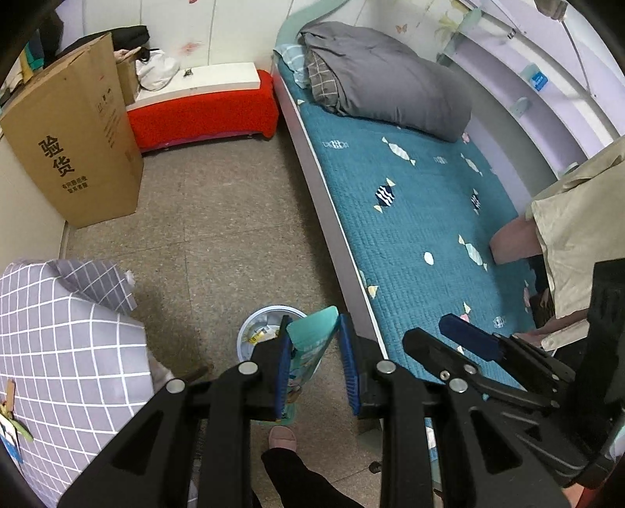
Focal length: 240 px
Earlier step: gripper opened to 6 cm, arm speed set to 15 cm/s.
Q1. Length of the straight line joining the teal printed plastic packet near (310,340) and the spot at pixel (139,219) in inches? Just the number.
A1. 46.3

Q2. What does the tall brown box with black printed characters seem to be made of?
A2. It seems to be made of cardboard.

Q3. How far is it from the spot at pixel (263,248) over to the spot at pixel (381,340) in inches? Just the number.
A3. 25.5

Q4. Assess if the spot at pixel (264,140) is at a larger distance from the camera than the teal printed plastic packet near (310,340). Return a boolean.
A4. true

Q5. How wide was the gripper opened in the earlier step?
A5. The gripper was opened to 6 cm.

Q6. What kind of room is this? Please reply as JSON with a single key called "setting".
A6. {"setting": "bedroom"}

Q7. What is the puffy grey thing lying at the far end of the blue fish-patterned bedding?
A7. A folded quilt or pillow

